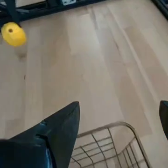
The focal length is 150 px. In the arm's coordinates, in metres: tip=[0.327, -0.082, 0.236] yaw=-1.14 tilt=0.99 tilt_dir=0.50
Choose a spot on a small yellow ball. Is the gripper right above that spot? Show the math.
Small yellow ball: pixel (13, 35)
Where the gripper would land: (120, 162)
Offset right in the image ≈ -0.216 m
Offset up in the image ≈ 0.231 m
Image right, in the arm's axes = (cos(yaw), sin(yaw)) = (cos(-1.14), sin(-1.14)) = (0.418, -0.909)
Image up, in the arm's axes = (-sin(yaw), cos(yaw)) = (0.909, 0.418)
Move = offset right × image right + offset up × image up = -0.216 × (0.418, -0.909) + 0.231 × (0.909, 0.418) = (0.120, 0.293) m
New position = tip + move = (0.327, -0.082) + (0.120, 0.293) = (0.447, 0.211) m
Length of the move = √(0.120² + 0.293²) = 0.317 m
Lined up (within 0.02 m)? 0.317 ≥ 0.02, so no
